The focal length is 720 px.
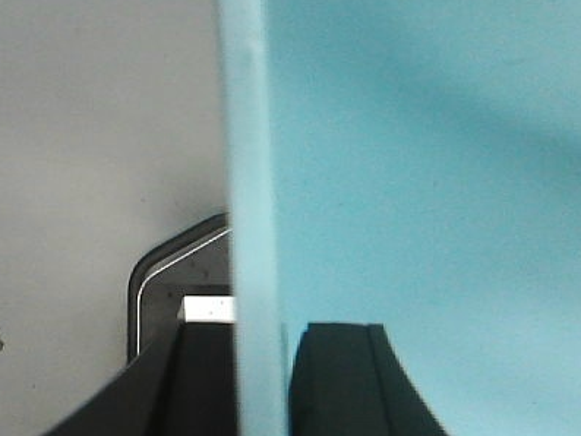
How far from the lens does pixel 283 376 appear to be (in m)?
0.087

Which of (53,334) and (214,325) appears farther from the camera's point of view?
(53,334)

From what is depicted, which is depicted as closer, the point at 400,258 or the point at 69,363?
the point at 400,258

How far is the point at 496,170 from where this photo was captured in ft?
0.588

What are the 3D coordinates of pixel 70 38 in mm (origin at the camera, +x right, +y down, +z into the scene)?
(-305, -250, 990)

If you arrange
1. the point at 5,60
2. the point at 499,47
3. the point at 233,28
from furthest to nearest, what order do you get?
the point at 5,60, the point at 499,47, the point at 233,28

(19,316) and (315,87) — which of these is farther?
(19,316)

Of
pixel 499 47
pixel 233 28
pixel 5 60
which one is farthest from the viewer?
pixel 5 60

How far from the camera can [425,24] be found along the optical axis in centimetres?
17.0

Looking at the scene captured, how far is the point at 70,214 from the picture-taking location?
1.017m

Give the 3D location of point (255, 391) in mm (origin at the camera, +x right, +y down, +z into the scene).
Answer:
(-4, 20, 83)

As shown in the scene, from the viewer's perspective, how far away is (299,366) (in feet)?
0.319

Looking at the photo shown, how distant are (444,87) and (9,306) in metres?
0.949

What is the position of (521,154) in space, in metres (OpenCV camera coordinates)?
(0.057, -0.016, 0.178)

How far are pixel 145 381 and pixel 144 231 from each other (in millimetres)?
971

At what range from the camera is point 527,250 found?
0.183 meters

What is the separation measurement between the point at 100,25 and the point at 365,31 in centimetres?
90.2

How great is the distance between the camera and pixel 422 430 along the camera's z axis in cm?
8.6

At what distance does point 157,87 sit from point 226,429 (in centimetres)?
99.6

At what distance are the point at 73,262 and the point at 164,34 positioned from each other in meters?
0.355

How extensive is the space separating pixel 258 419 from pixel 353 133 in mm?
107

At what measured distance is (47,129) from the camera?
987 millimetres

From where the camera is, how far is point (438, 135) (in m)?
0.177
